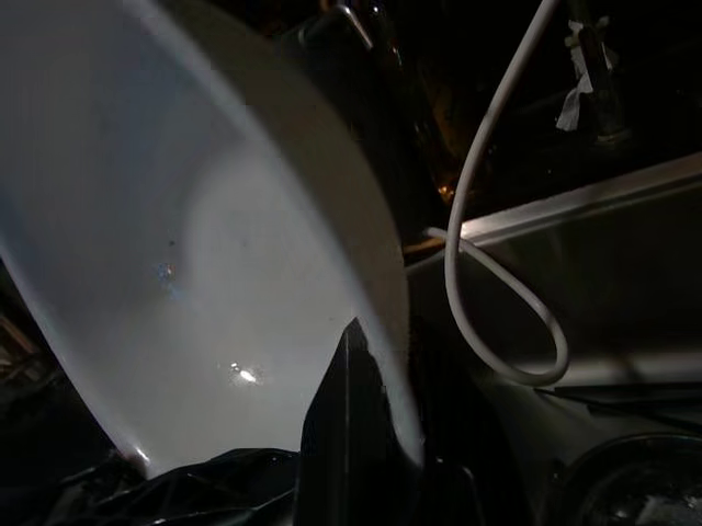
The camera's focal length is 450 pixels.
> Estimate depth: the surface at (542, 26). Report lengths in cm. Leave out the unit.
29.9
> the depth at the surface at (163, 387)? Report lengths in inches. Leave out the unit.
6.5
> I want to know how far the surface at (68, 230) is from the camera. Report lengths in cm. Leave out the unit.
15.3
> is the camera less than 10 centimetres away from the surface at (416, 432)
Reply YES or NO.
YES
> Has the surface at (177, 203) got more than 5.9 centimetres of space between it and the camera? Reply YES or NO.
YES
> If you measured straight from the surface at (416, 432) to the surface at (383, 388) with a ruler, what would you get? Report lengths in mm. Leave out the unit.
9
